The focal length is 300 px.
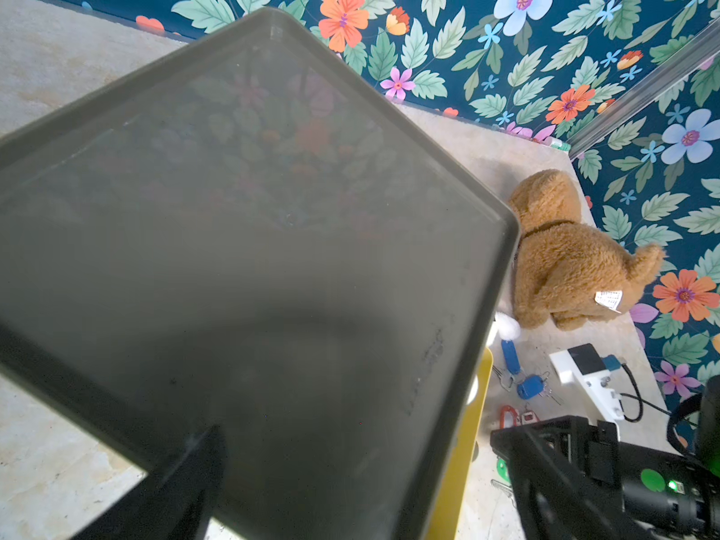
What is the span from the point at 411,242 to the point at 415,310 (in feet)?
0.119

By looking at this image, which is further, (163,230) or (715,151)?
(715,151)

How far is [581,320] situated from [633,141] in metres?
0.433

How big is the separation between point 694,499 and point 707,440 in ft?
0.141

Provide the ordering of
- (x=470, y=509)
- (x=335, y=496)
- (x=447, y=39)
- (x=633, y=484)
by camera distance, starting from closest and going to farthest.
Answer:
(x=335, y=496) → (x=633, y=484) → (x=470, y=509) → (x=447, y=39)

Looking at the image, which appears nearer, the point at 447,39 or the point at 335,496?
the point at 335,496

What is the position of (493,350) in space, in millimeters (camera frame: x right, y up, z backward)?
(189, -107, -419)

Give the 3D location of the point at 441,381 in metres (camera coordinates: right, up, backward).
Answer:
(0.039, -0.050, -0.141)

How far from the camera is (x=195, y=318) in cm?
11.7

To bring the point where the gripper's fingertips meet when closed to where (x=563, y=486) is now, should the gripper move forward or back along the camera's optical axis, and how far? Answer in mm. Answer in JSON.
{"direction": "back", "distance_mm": 19}

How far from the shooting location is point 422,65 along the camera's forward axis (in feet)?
1.694

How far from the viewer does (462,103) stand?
0.590 m

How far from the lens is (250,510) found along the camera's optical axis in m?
0.100

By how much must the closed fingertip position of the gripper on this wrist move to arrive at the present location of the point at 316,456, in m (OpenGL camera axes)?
(-0.020, -0.015, -0.018)

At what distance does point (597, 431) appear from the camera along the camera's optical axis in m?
0.262

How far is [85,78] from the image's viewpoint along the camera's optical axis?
357mm

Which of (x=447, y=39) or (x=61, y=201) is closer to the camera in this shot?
(x=61, y=201)

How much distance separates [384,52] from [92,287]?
53.0 cm

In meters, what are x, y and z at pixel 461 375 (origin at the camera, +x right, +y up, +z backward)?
(0.049, -0.048, -0.143)

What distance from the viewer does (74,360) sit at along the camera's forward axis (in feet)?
0.328

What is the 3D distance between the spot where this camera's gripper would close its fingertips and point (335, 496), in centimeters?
3.3

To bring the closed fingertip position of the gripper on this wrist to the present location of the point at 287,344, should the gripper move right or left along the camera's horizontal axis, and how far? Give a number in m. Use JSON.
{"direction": "left", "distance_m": 0.033}

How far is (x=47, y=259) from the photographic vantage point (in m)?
0.107

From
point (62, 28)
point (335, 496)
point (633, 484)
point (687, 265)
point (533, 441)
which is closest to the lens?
point (533, 441)

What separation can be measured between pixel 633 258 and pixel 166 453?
1.531ft

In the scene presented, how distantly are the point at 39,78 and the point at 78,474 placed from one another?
14.98 inches

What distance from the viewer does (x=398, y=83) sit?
1.774ft
